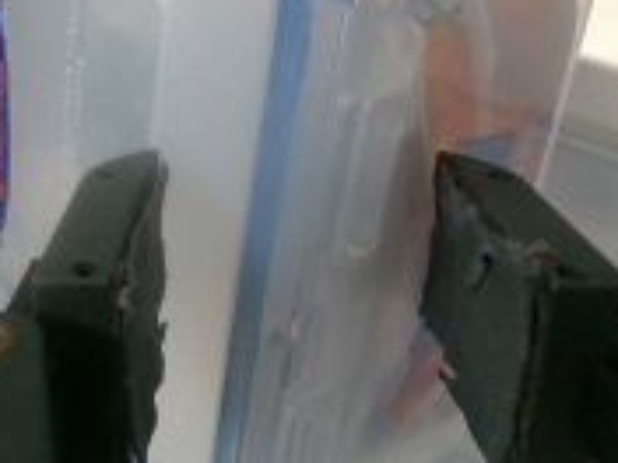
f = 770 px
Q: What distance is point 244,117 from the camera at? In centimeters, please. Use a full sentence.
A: Point 244,117 lies at roughly 9.0 cm from the camera.
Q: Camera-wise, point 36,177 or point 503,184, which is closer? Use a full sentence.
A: Point 36,177 and point 503,184 differ in depth, and the closer of them is point 503,184.
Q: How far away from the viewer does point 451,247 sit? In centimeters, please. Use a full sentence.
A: The distance between the camera and point 451,247 comes out to 9.9 cm.
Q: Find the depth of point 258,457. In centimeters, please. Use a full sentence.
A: The range from the camera to point 258,457 is 10.5 cm.
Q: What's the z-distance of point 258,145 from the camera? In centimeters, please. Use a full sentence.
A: The camera is separated from point 258,145 by 8.9 cm.
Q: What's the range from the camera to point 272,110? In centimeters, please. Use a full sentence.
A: The range from the camera to point 272,110 is 8.6 cm.
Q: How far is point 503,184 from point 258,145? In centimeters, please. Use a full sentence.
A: A string stretched from point 503,184 to point 258,145 would measure 3.1 cm.
